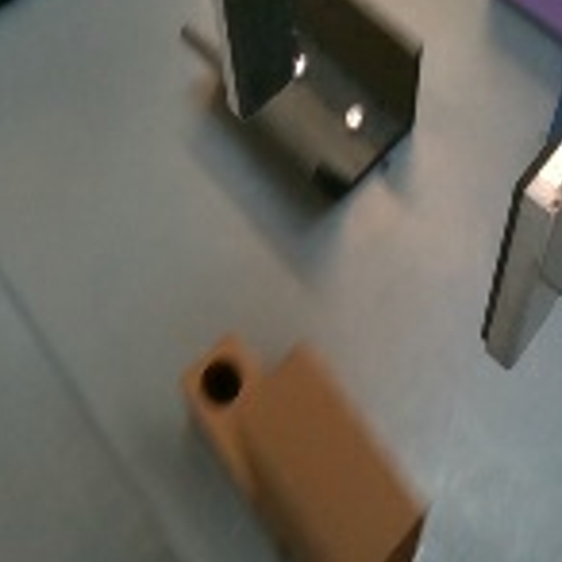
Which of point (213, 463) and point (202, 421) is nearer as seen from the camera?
point (202, 421)

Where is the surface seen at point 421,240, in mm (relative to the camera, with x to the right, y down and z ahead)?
(81, -17, 341)

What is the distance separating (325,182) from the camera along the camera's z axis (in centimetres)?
36.4

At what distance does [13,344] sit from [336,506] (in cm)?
20.0

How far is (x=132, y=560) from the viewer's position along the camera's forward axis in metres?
0.254

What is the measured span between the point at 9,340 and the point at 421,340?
208 millimetres

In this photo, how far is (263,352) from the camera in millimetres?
319

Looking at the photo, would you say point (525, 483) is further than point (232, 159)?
No

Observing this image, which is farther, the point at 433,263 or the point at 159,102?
the point at 159,102

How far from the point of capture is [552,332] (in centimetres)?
30.8

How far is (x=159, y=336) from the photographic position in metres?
0.328

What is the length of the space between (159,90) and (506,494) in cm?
28.7

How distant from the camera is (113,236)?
1.181 feet

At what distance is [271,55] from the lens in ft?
0.545

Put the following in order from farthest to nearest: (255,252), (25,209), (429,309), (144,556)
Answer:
1. (25,209)
2. (255,252)
3. (429,309)
4. (144,556)

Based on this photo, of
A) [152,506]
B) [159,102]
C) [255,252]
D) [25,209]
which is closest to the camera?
[152,506]

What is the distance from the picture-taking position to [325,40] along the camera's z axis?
1.309ft

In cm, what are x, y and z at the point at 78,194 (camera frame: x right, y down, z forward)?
(-12.0, -3.9, 37.6)

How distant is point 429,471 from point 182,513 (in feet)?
0.388

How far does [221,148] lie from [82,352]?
0.414ft

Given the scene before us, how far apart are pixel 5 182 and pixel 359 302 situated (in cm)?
22.4

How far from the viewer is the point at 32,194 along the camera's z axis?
379mm

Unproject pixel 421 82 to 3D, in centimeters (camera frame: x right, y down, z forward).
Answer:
(9.4, -9.9, 39.6)
